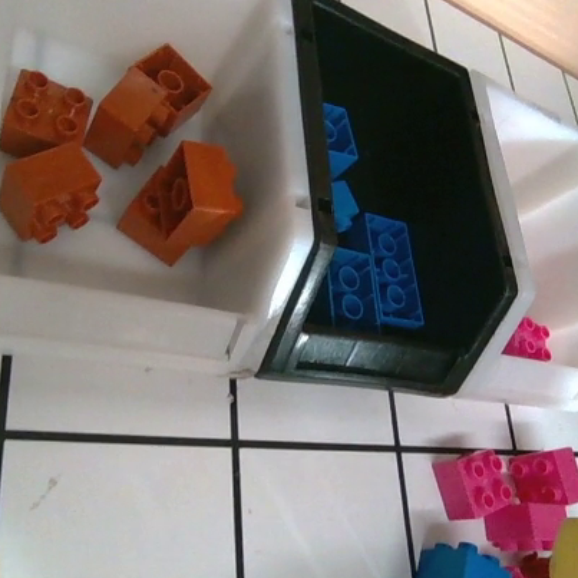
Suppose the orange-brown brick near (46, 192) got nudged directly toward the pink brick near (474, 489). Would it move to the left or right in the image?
right

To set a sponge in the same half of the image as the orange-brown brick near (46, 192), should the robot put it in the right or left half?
left

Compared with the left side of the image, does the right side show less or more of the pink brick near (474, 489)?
more

